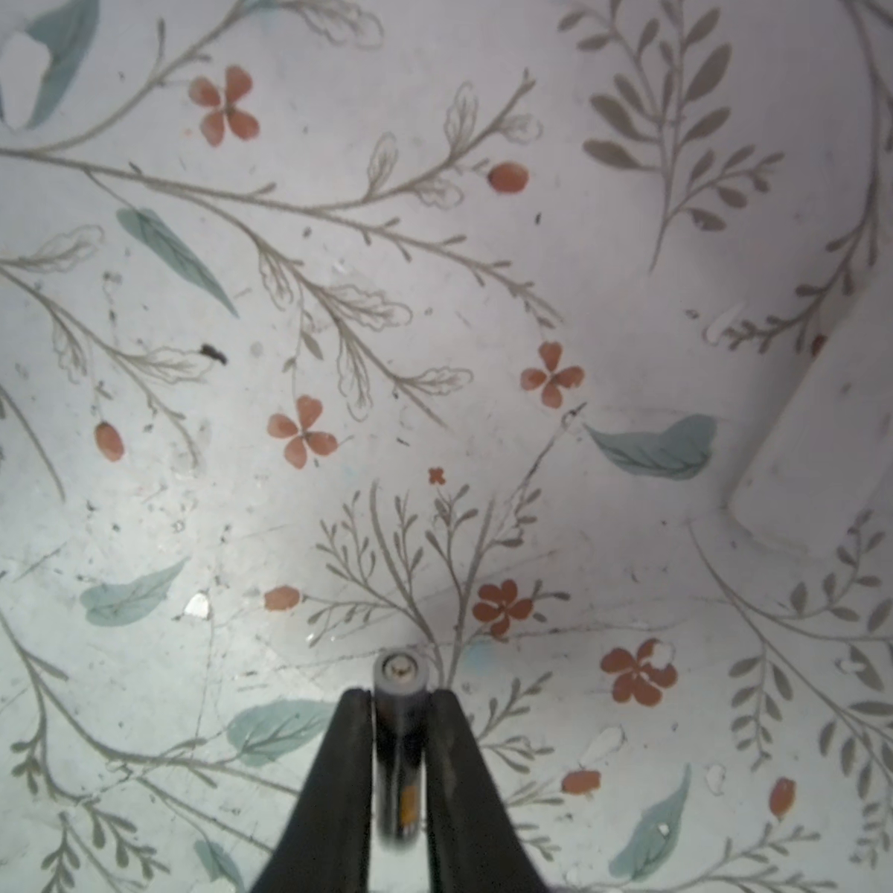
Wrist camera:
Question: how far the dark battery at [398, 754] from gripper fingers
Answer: 0.6 centimeters

